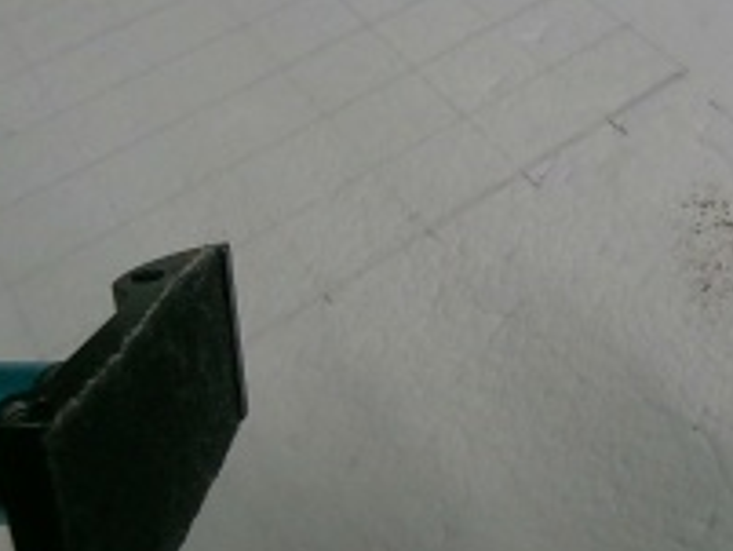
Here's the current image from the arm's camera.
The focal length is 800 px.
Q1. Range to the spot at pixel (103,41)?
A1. 201 mm.

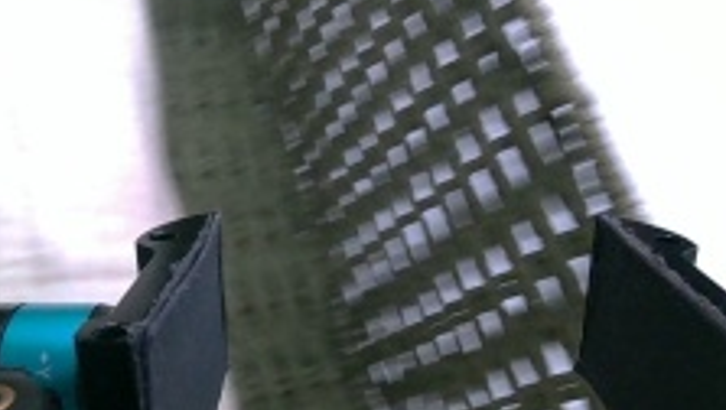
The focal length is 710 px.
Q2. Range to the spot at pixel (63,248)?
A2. 196 mm.

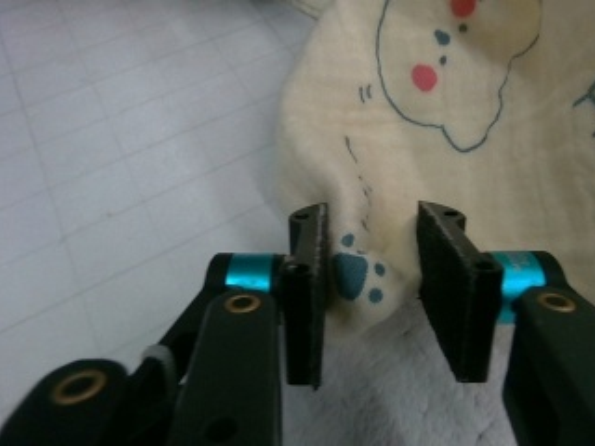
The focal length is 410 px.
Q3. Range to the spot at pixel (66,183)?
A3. 134 mm.

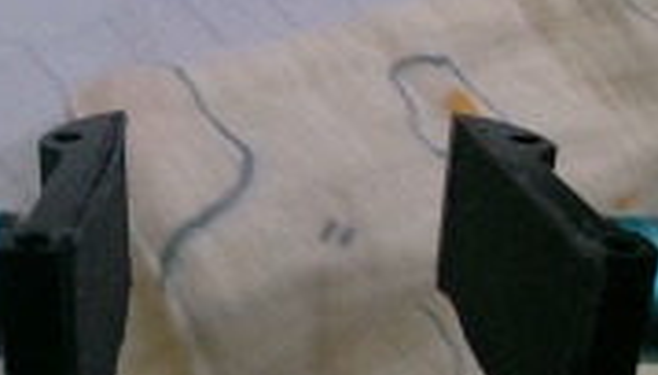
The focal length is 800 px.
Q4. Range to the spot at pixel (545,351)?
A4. 81 mm.

